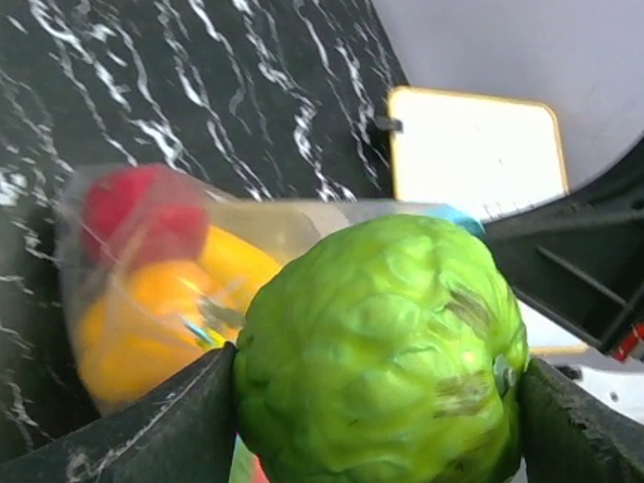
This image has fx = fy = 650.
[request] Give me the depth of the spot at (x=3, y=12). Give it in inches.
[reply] 17.3 inches.
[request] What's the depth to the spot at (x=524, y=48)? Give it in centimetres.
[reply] 75.4 centimetres.
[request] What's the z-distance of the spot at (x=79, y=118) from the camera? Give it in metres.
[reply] 0.458 metres.
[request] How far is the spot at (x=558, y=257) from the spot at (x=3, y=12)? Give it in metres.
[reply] 0.380 metres.
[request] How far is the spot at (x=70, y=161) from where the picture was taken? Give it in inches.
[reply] 17.5 inches.
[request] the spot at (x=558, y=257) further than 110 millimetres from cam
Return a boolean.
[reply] True
